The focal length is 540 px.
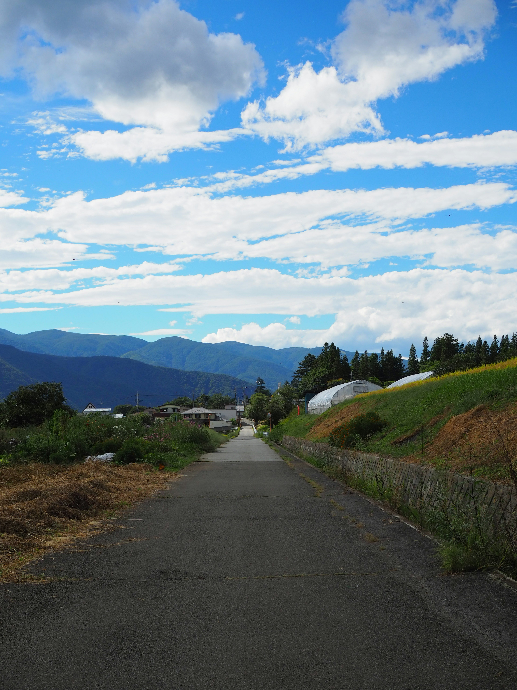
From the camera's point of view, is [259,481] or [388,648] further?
[259,481]

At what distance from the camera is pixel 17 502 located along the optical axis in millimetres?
9156

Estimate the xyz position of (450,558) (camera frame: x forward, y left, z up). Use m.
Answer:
(5.94, -2.10, -2.33)

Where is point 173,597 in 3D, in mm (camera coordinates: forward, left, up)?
(5293, 828, -2464)

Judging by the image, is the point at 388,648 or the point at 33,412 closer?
the point at 388,648

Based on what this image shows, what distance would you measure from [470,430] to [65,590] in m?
7.80

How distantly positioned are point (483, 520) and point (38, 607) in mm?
5026

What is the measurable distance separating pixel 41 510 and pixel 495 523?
6.81m

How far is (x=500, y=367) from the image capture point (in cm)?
1727

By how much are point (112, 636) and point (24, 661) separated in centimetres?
68

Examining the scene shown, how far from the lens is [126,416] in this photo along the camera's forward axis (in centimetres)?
3100

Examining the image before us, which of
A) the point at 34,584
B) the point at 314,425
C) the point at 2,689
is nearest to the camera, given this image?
the point at 2,689

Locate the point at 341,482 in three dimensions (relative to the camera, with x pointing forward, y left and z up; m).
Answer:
(15.48, -2.38, -3.91)

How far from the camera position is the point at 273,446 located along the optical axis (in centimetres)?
4519

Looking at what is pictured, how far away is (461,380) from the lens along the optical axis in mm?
16094

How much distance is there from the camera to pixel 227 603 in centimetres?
512

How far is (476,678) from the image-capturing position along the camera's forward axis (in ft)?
11.7

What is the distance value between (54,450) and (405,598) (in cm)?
1499

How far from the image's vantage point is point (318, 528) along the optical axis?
875cm

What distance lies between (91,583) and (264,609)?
2055 mm

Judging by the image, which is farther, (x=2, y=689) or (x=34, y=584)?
(x=34, y=584)

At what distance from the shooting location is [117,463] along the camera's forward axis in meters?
19.0

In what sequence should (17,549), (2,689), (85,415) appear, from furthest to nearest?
(85,415) → (17,549) → (2,689)
